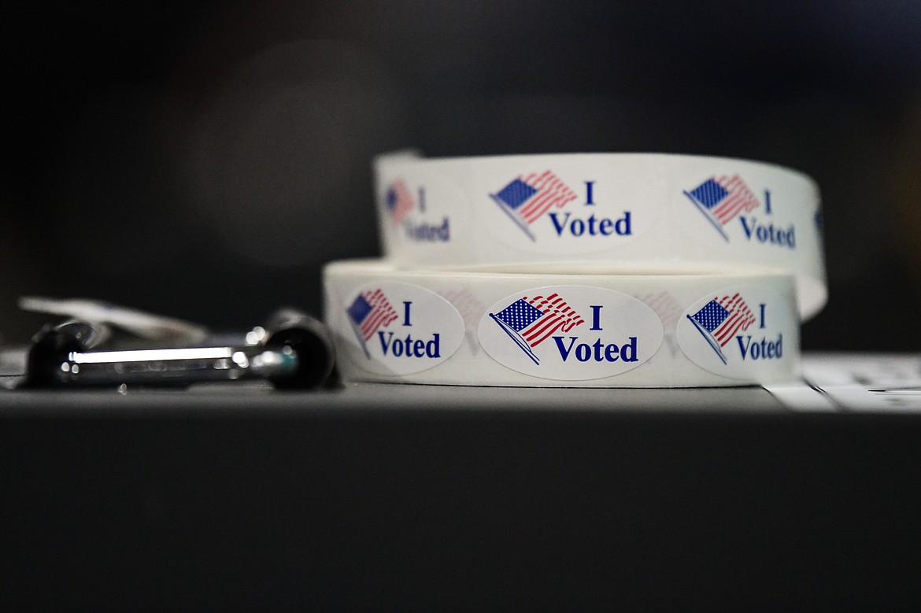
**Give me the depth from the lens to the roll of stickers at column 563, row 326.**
roughly 14.0 in

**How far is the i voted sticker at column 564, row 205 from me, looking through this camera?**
roughly 14.8 in

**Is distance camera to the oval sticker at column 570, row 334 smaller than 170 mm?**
no

